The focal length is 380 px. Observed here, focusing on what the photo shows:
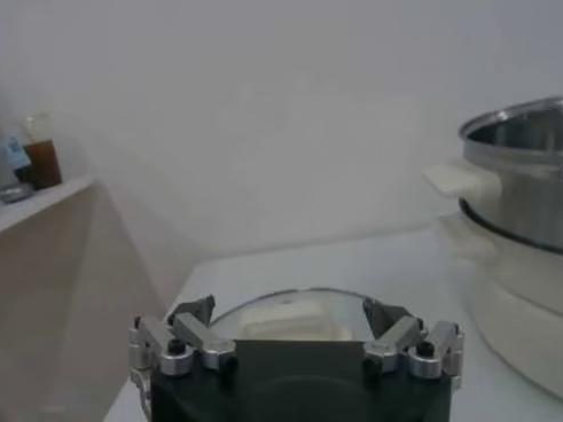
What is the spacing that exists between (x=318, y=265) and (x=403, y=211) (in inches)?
7.19

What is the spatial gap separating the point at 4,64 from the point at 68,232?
32.2cm

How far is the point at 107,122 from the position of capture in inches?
26.32

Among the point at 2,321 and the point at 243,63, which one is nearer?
the point at 243,63

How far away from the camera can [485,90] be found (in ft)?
1.930

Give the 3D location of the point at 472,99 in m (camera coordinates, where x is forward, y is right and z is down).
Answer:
(0.595, 0.301, -0.176)

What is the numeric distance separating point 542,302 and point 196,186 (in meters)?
0.545

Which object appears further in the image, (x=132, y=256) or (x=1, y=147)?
(x=132, y=256)

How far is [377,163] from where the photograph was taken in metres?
0.643

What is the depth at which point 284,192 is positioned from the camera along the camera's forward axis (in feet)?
2.211

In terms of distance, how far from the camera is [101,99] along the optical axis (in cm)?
65.7

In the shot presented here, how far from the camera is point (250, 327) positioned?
0.400 meters

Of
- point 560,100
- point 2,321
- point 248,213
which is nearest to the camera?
point 560,100

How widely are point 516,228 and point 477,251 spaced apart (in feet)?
0.135

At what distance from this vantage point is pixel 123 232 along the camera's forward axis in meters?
0.733

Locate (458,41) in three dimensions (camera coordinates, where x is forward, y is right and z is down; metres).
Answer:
(0.571, 0.267, -0.255)

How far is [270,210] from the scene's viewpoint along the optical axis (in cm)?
68.7

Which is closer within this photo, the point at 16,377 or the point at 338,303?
the point at 338,303

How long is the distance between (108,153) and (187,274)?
0.274 metres

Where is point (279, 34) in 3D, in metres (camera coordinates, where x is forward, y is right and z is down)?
(0.595, -0.004, -0.278)

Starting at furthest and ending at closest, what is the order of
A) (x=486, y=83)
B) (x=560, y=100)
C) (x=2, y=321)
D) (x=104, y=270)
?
(x=2, y=321) > (x=104, y=270) > (x=486, y=83) > (x=560, y=100)

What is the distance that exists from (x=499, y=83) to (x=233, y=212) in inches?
19.03

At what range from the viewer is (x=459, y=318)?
0.442 metres
